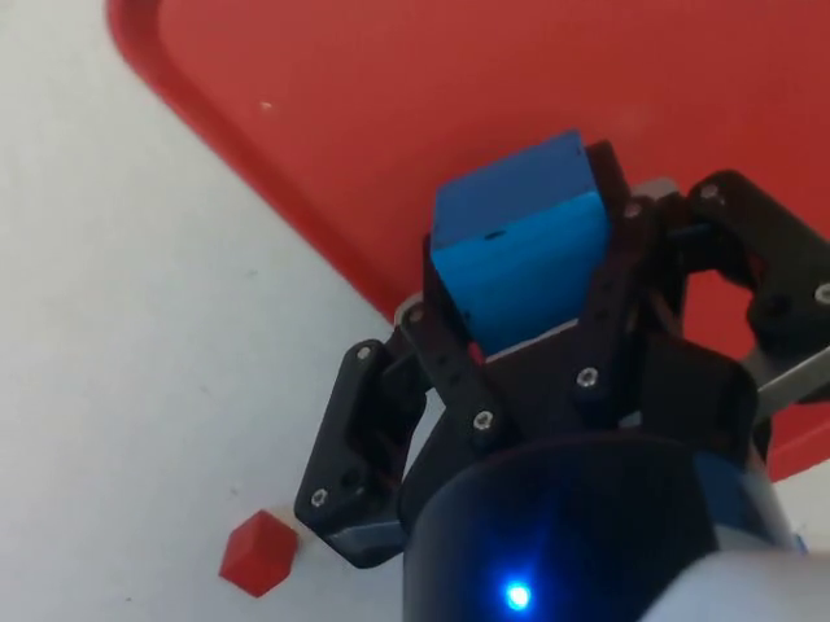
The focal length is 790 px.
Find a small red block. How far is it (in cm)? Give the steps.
Position in the image: (258, 552)
Edge pixels: (231, 535), (288, 573)
Span in pixels = √((288 − 231)² + (573 − 535)²) = 69 px
Real span ≈ 4.0 cm
Depth = focal length × real span ÷ span in pixels = 790 × 4.0 ÷ 69 = 45.8 cm
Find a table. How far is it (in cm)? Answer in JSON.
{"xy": [143, 363], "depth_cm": 39.8}
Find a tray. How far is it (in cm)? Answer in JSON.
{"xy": [337, 117], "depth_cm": 32.9}
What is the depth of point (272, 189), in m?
0.338
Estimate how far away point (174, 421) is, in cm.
41.6
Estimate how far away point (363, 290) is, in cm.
35.9
